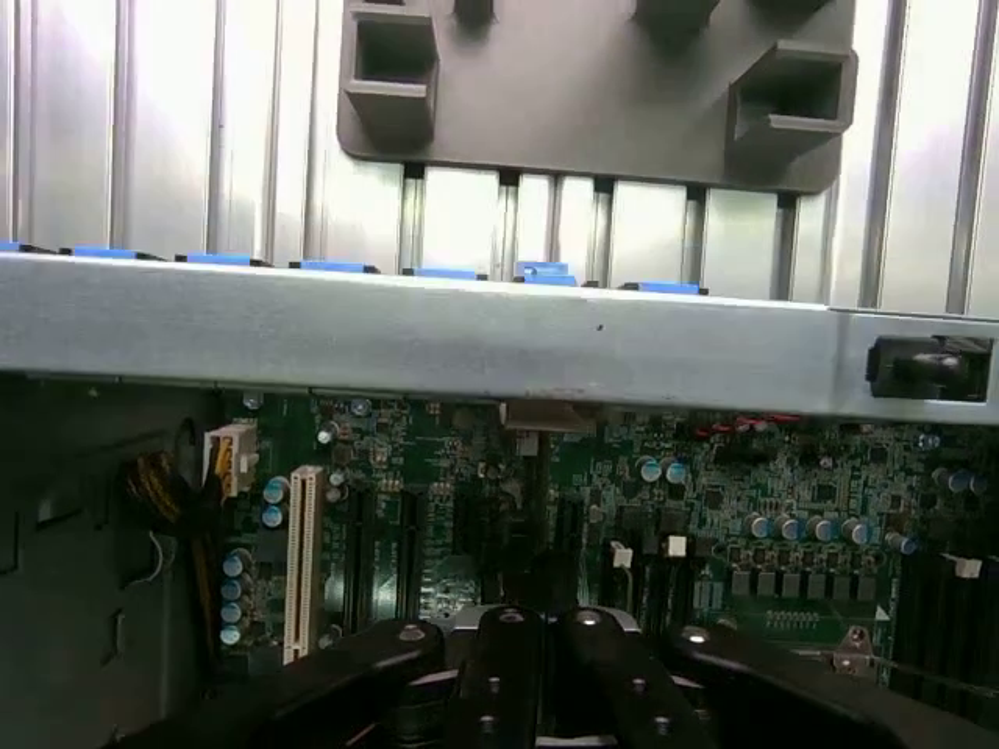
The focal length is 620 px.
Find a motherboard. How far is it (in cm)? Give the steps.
Location: (775, 526)
Edge pixels: (224, 533), (975, 553)
Size in the image = √((975 - 224)² + (553 - 533)²) = 751 px
Actual size ≈ 30.1 cm
Distance from the camera = focal length · actual size / size in the image = 620 · 30.1 / 751 = 24.8 cm
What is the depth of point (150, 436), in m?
0.198
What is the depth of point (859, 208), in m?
0.262
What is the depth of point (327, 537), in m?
0.243
